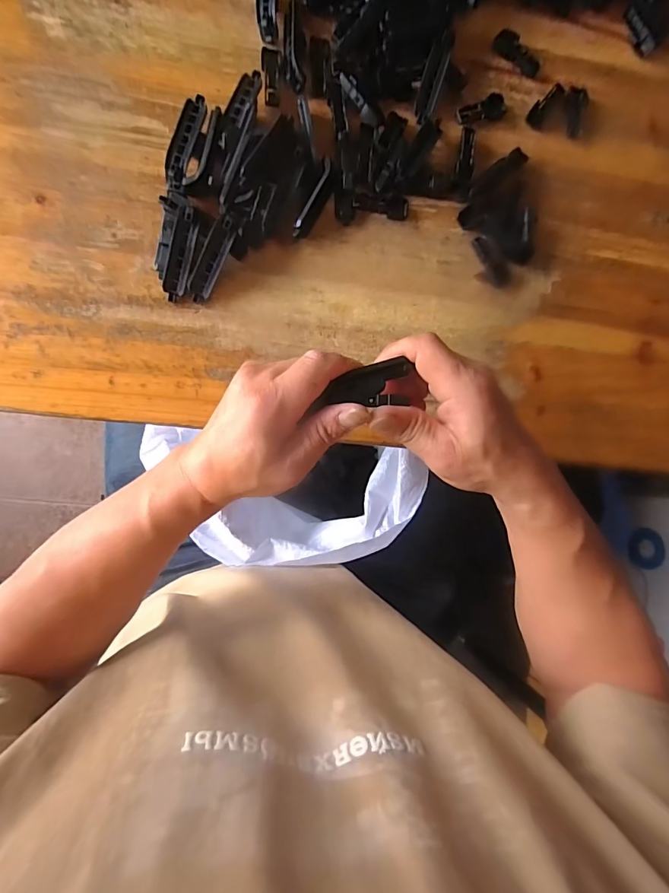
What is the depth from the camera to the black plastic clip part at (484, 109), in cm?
40.8
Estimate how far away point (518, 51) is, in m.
0.409
